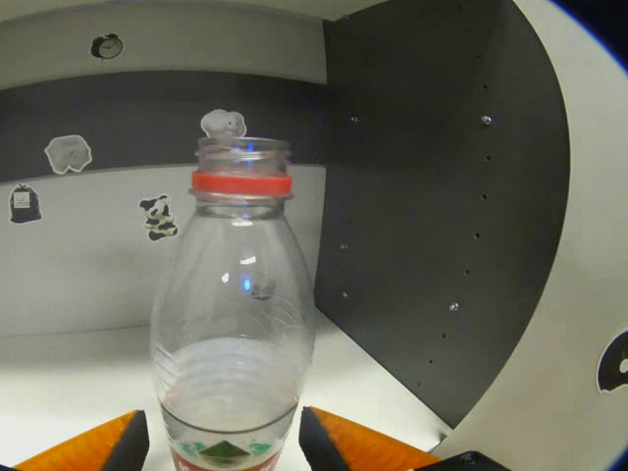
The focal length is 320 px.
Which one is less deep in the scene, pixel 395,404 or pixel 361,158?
pixel 395,404

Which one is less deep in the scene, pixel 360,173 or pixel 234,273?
pixel 234,273

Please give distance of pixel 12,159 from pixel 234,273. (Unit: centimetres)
29.4

